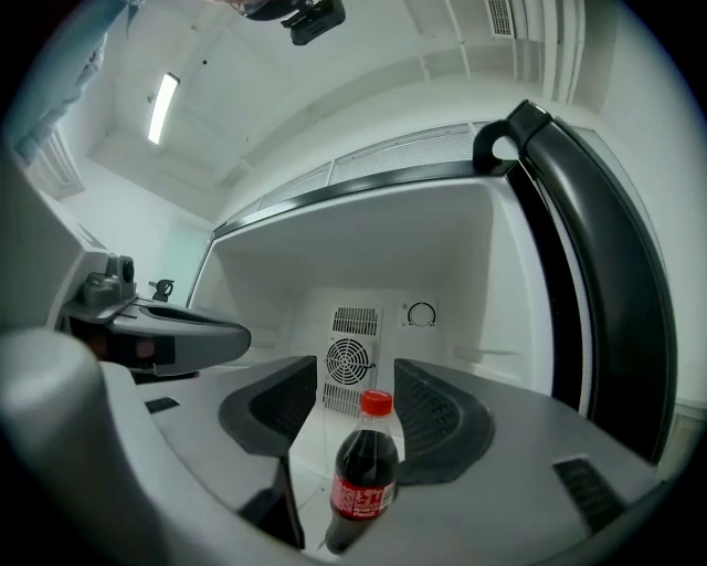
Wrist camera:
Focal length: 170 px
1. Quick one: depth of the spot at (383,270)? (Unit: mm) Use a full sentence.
The depth of the spot at (383,270) is 223 mm.
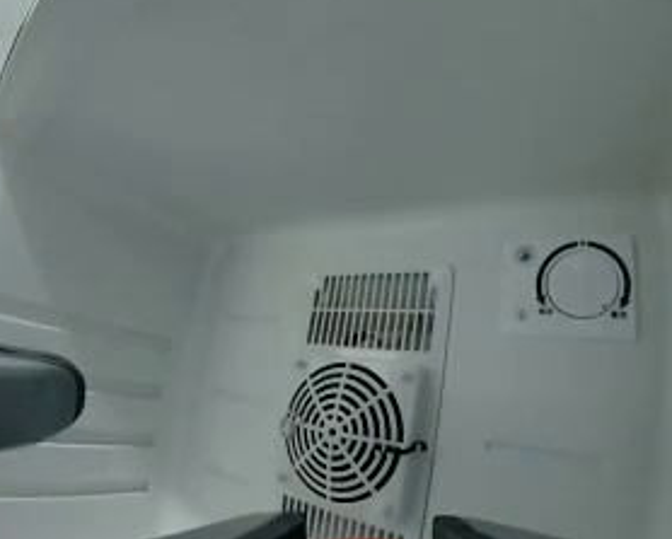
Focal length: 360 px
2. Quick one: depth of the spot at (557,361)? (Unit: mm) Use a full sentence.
The depth of the spot at (557,361) is 157 mm.
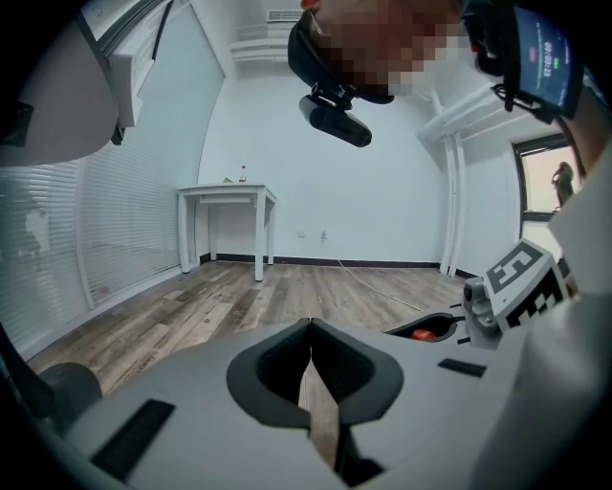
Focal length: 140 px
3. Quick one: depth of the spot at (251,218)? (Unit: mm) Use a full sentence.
The depth of the spot at (251,218) is 1563 mm.
